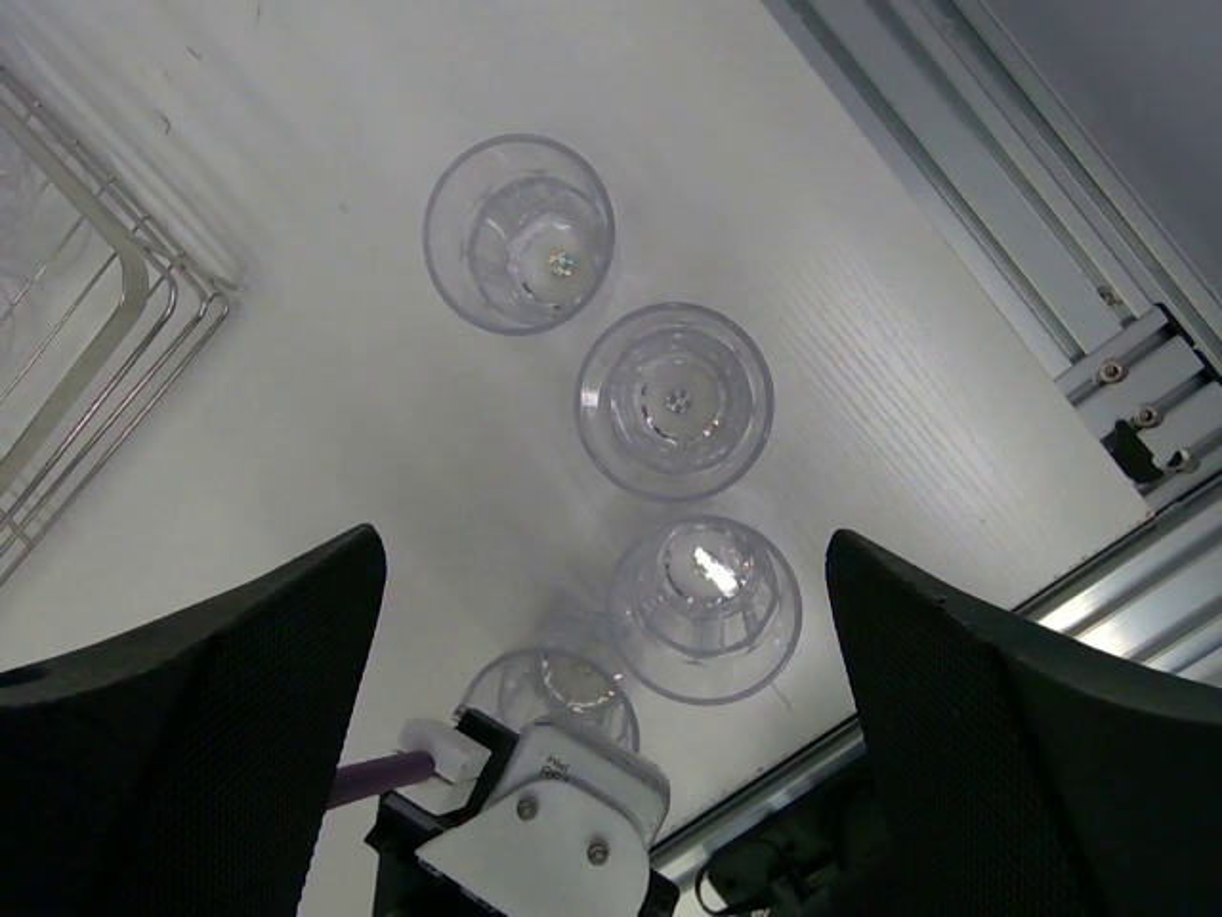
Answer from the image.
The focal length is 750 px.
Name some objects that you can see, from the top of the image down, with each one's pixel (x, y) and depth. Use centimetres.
1. clear plastic cup: [520, 234]; 39.7 cm
2. clear plastic cup: [8, 289]; 44.5 cm
3. metal wire basket: [107, 310]; 43.7 cm
4. clear plastic cup: [674, 402]; 39.6 cm
5. clear plastic cup: [705, 610]; 40.5 cm

